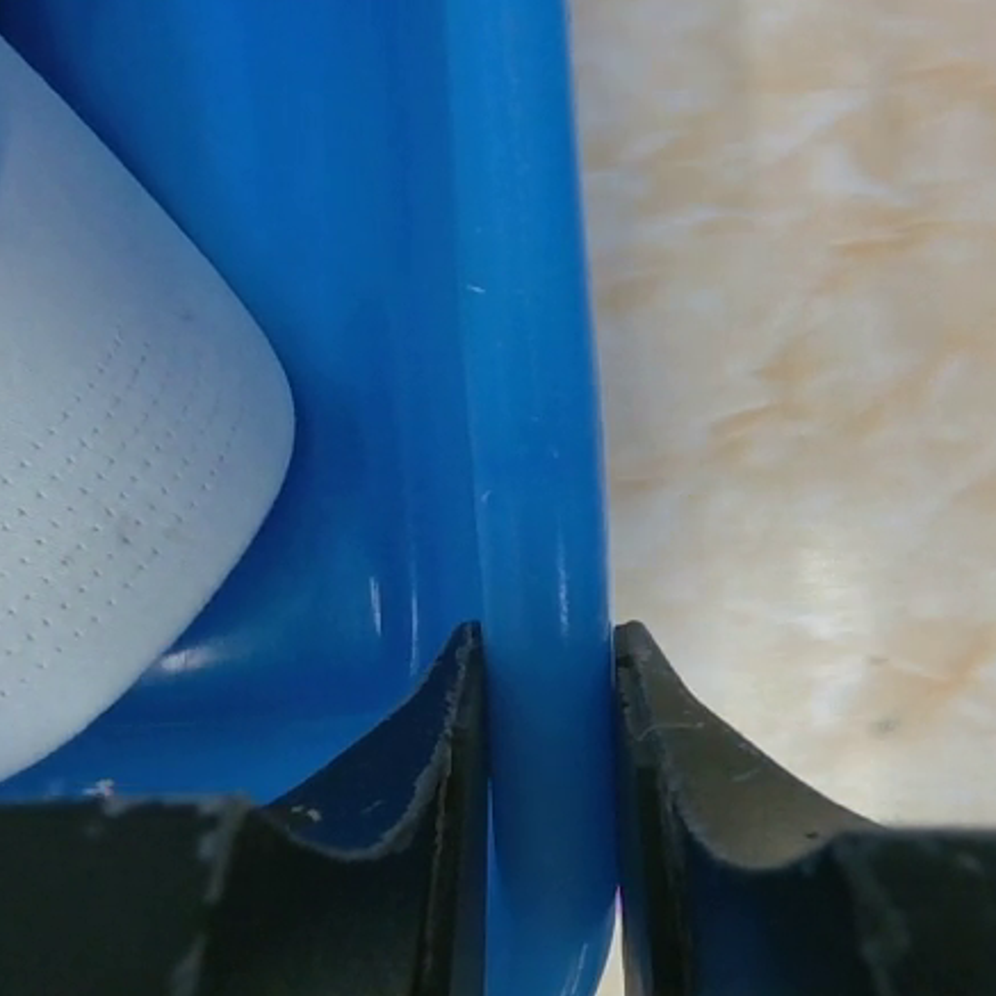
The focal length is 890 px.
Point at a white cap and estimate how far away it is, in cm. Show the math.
Location: (53, 415)
Edges: (53, 94), (53, 748)
Apparent size = 748 - 94 = 654 px
True size ≈ 13.7 cm
Depth = focal length · true size / apparent size = 890 · 13.7 / 654 = 18.6 cm
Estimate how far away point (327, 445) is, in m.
0.243
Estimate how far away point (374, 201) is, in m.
0.237
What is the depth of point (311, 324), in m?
0.242
